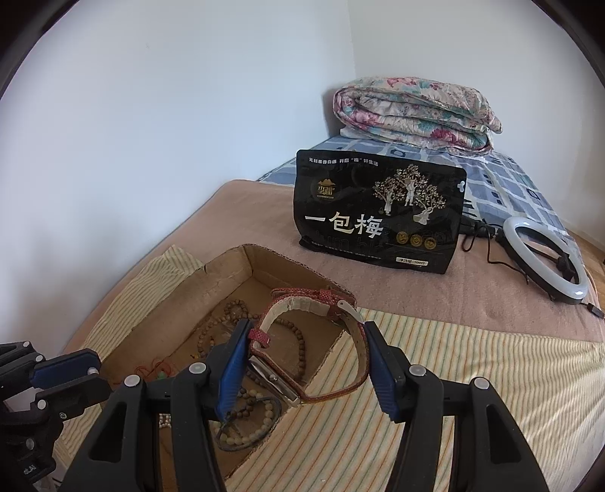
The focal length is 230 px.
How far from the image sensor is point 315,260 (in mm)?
349

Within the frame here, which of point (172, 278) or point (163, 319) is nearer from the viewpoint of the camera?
point (163, 319)

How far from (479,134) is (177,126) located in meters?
1.055

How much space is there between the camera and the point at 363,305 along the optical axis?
27.9 centimetres

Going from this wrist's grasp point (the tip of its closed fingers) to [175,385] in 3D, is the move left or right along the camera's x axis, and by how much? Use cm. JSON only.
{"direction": "left", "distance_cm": 4.7}

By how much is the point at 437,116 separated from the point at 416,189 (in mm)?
773

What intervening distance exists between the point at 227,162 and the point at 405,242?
0.485m

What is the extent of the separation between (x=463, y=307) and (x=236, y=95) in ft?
2.220

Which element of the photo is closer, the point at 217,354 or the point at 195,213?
the point at 217,354

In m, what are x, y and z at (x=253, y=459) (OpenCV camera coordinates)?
(-0.046, 0.180, 0.152)

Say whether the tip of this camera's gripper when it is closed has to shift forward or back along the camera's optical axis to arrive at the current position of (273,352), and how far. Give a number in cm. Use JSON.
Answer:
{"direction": "forward", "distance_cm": 10.6}

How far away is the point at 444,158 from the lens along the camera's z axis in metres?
0.721

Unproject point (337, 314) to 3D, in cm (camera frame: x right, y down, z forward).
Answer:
(1.7, 2.6, 11.6)

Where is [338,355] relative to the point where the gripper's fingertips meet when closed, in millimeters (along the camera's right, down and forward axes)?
(35, 62, 102)

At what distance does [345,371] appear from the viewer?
217 mm

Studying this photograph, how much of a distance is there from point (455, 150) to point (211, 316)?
1.047 meters

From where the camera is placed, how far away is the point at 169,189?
42.8 cm

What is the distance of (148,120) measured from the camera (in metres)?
0.316

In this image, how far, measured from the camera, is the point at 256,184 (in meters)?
0.551

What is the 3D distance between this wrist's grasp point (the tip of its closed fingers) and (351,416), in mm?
126

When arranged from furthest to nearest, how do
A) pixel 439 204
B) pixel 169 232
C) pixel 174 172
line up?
pixel 169 232 → pixel 174 172 → pixel 439 204

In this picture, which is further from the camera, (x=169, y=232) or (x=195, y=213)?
(x=195, y=213)

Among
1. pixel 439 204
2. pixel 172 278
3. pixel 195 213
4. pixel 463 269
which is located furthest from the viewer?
pixel 195 213

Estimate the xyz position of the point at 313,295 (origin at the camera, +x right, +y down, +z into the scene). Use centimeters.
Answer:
(0.5, 1.6, 11.5)

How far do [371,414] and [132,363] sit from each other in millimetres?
261

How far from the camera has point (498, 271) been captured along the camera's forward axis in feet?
0.935

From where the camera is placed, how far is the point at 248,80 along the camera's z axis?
487mm
